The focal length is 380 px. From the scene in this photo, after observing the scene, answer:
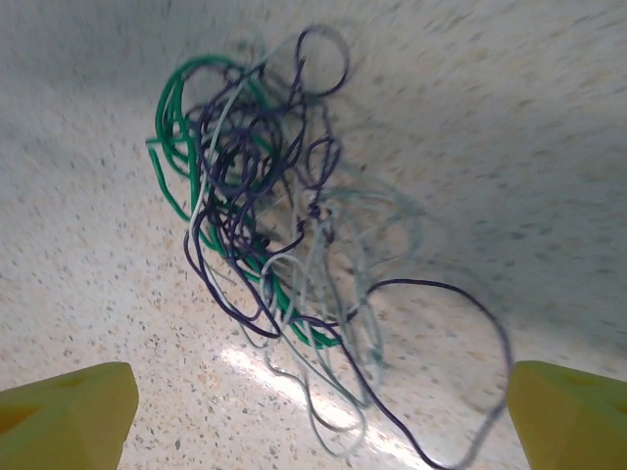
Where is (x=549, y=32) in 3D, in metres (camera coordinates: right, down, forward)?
(0.094, -0.083, 0.153)

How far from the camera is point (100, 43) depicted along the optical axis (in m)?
0.250

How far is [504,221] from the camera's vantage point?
155 mm

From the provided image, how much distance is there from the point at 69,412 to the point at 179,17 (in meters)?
0.228

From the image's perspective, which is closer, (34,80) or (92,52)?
(92,52)

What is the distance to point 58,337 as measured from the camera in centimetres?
24.7

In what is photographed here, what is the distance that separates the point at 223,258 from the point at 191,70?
11.1cm

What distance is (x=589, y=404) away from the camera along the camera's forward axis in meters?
0.067

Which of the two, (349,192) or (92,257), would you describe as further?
(92,257)

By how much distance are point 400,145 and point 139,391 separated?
19.6 centimetres

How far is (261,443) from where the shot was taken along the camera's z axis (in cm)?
18.8

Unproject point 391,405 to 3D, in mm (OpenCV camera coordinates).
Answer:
(33, 73, 167)

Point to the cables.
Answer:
(265,215)

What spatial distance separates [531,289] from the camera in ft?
0.492

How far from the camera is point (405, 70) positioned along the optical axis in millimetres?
174

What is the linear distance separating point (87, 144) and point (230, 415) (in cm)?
19.2

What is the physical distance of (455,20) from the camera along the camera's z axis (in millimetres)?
167

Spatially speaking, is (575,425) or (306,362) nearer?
(575,425)
